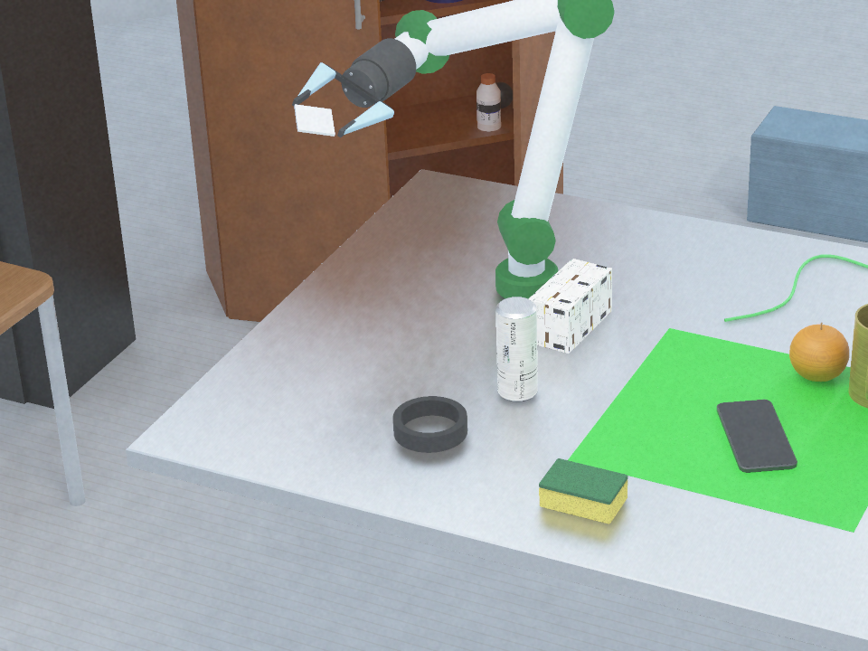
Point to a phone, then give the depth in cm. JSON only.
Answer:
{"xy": [756, 436], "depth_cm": 245.4}

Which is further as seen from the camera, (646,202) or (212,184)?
(646,202)

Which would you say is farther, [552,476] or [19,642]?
[19,642]

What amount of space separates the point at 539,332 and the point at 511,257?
154mm

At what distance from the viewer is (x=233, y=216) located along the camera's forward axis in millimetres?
3920

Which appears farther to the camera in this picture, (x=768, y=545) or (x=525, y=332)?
(x=525, y=332)

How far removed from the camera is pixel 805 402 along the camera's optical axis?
2.531 meters

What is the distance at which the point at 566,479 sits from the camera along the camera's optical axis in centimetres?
234.3

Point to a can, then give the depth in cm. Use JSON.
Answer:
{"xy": [516, 349], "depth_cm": 251.3}

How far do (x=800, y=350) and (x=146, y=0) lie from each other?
11.091ft

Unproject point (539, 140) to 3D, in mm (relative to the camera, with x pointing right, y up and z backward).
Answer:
(145, 255, -2678)

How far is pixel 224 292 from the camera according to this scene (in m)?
4.034

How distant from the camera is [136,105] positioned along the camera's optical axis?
5.018 metres

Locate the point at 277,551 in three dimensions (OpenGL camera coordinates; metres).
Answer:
(-0.272, -0.392, -3.362)

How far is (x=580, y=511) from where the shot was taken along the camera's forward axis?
2.329 metres

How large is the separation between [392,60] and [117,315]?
137.9 cm

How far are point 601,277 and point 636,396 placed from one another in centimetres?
21.4

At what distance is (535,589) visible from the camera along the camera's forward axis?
3247 mm

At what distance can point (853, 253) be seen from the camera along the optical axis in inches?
113.02
